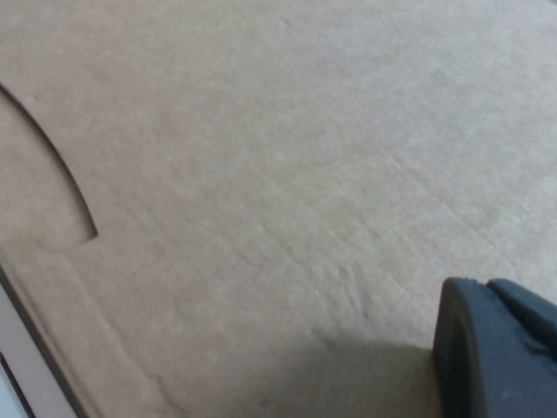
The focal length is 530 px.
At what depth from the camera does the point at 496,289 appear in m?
0.102

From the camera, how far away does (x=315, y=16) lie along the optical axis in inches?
7.50

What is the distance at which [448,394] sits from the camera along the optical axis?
10.5 cm
